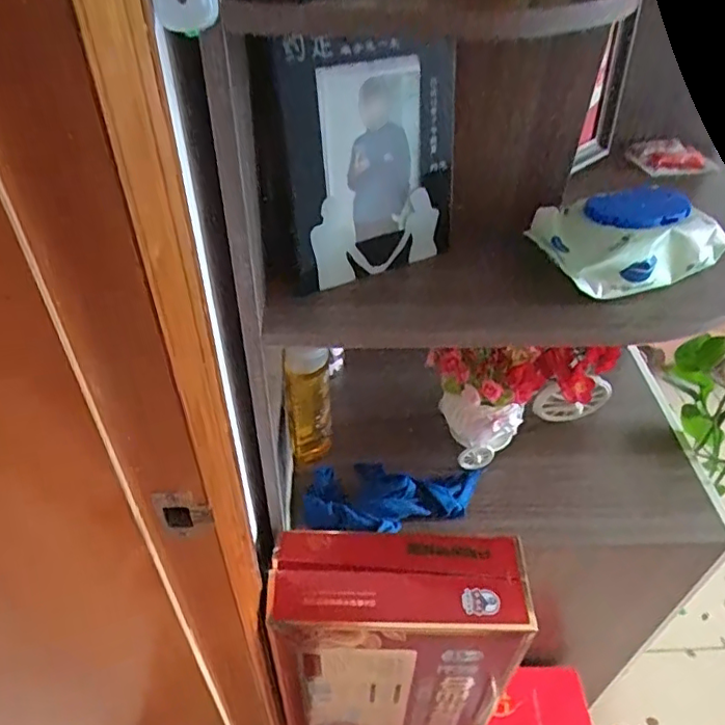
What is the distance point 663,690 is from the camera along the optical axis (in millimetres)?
1236

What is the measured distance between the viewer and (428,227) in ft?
1.917

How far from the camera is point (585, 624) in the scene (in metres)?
0.921

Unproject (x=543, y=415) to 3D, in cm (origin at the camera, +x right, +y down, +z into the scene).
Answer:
(27.3, 8.1, 89.8)

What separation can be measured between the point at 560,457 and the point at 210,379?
2.102ft

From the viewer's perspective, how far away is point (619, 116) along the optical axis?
2.450ft

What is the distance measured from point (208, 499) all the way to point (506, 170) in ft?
1.334

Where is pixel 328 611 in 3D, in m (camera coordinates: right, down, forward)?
(-0.036, 0.263, 0.631)

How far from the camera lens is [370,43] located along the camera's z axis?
1.569 ft

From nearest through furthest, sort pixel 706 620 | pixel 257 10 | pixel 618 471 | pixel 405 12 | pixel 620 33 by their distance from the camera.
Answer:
pixel 257 10, pixel 405 12, pixel 620 33, pixel 618 471, pixel 706 620

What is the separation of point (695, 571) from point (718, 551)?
4.9 centimetres

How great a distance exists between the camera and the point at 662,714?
1198 mm

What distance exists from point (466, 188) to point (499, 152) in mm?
44

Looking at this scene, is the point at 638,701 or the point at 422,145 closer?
the point at 422,145

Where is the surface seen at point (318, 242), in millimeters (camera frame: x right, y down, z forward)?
(-39, -106, 529)

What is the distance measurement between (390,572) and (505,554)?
0.464ft

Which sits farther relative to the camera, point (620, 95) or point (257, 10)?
point (620, 95)

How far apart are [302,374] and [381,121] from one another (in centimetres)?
31.7

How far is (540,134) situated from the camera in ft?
1.837

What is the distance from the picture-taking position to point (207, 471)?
0.405m

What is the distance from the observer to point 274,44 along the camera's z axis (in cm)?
41.9

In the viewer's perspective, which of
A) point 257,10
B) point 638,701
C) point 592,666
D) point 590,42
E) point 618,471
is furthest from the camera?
point 638,701

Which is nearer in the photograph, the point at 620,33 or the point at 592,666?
the point at 620,33
